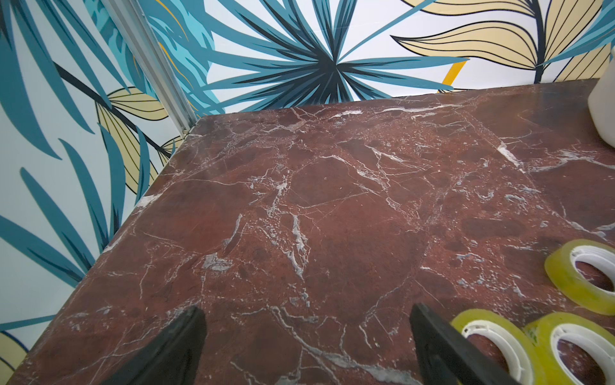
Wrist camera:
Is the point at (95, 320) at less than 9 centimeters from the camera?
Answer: No
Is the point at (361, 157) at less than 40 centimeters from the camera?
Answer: Yes
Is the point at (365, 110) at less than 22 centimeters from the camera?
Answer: No
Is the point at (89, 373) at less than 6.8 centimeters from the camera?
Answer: No
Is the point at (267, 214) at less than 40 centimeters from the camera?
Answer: Yes
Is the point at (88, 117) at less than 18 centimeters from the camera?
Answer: No
